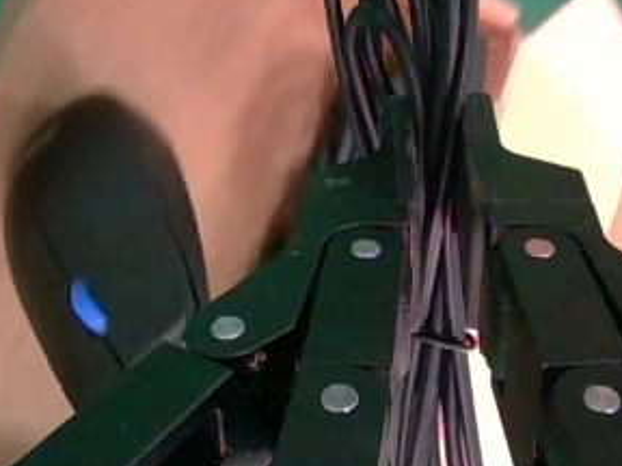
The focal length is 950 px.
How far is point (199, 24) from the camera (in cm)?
34.8
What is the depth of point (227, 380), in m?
0.096
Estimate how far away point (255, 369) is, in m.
0.100
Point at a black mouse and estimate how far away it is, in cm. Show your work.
Pixel: (104, 251)
Edges: (16, 283), (188, 202)
Apparent size = sqrt((188 - 16)**2 + (283 - 202)**2) = 190 px
Actual size ~ 5.8 cm
Distance = focal length * actual size / apparent size = 950 * 5.8 / 190 = 29.0 cm
